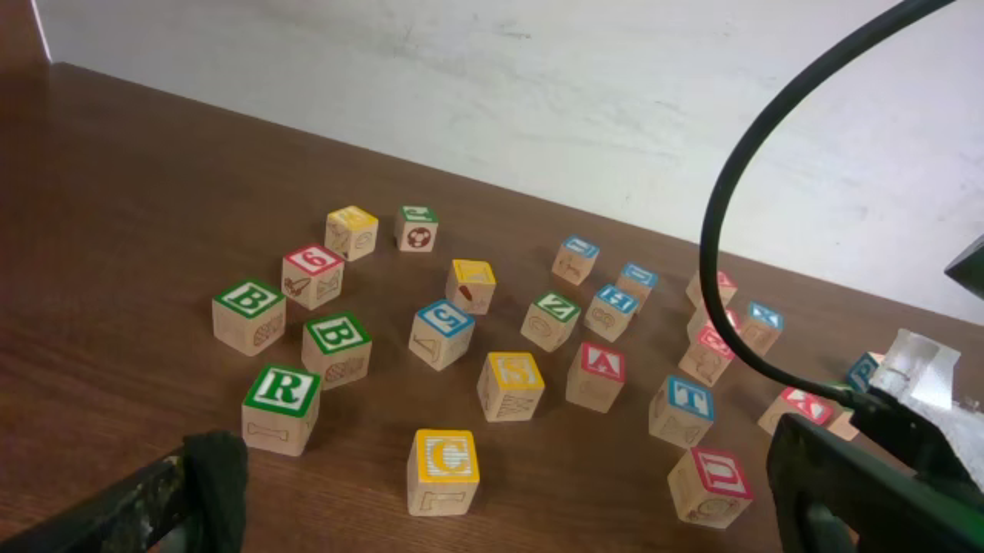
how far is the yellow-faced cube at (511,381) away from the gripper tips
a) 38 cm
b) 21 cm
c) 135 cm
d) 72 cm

b

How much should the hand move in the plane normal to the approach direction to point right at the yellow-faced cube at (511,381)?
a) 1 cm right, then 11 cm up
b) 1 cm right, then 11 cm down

b

